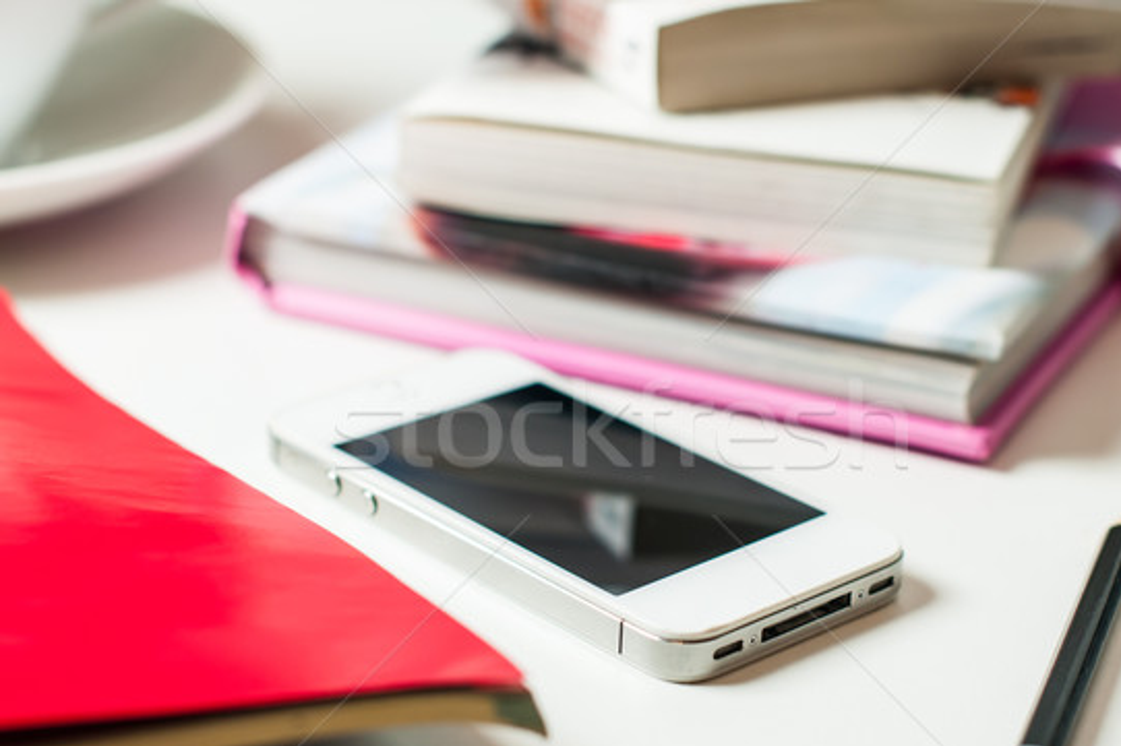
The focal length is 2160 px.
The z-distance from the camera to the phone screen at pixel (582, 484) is 14.9 in.
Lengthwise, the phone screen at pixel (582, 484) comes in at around 3.3 in.
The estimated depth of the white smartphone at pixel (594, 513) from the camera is 14.5 in.
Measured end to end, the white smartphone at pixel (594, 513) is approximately 4.1 in.
